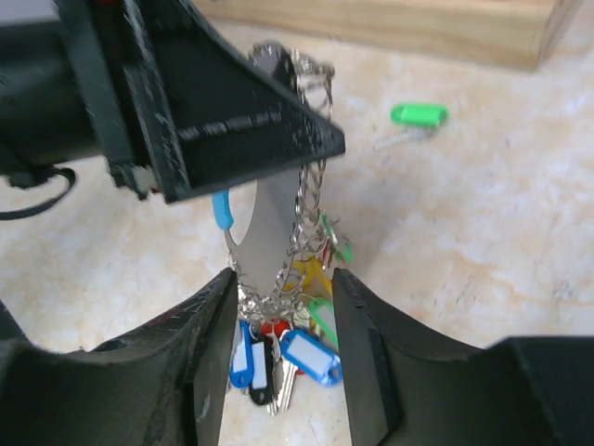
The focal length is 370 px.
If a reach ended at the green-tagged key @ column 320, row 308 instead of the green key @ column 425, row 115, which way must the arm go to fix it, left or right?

Right

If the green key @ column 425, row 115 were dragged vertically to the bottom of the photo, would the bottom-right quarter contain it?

Yes

